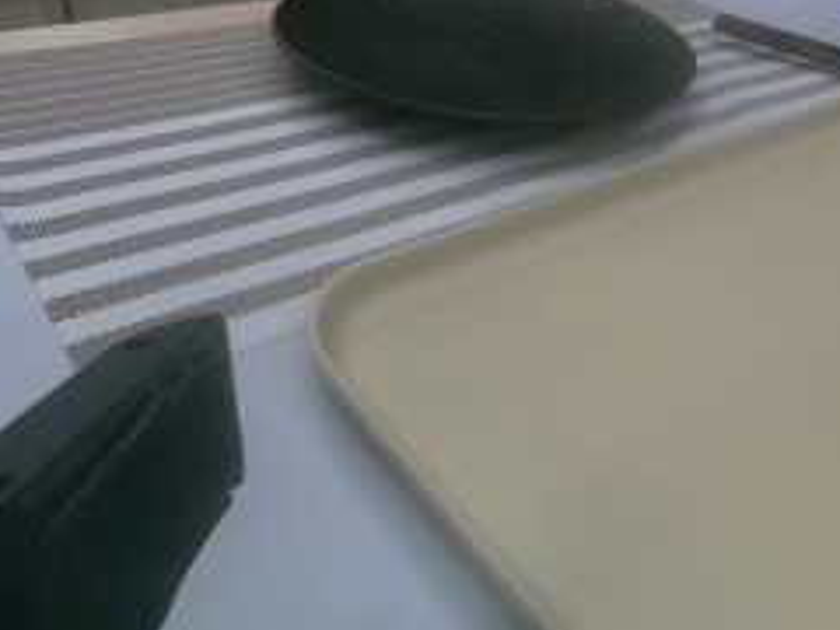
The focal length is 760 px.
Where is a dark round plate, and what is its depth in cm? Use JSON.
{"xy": [460, 40], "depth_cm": 40.6}
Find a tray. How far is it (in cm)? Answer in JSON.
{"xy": [642, 369], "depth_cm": 22.6}
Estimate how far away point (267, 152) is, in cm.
30.6
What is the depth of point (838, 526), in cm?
18.8
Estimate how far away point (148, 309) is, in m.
0.226
